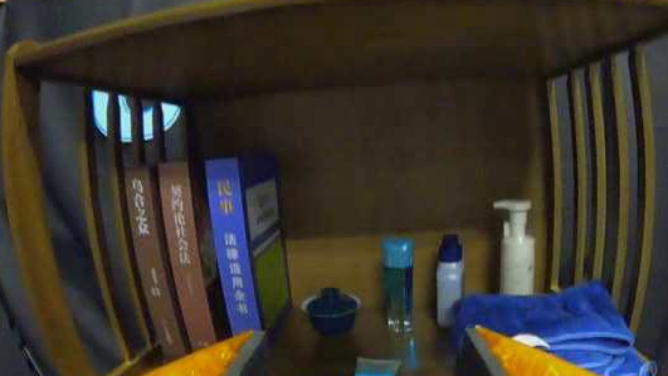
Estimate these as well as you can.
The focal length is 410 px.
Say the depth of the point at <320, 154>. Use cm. 61.4
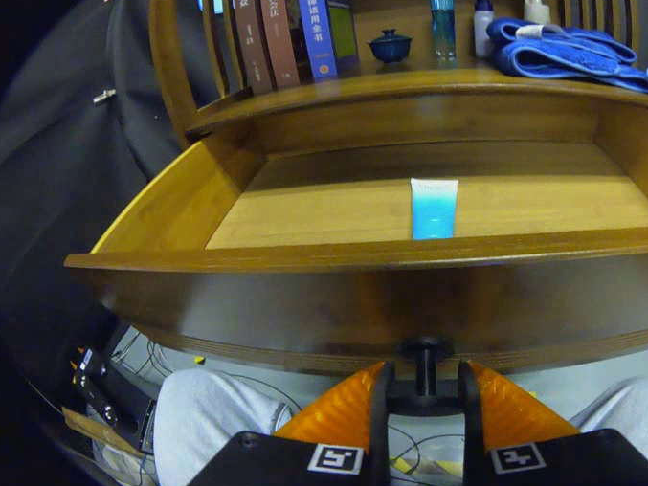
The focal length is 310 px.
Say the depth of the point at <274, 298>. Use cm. 13.1
